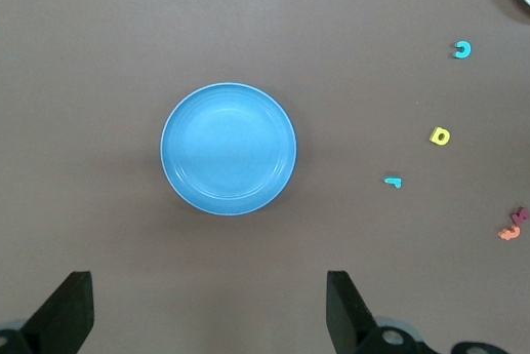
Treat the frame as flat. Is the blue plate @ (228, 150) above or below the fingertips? Above
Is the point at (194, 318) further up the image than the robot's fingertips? No
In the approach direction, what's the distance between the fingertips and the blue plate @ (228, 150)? About 0.435 m
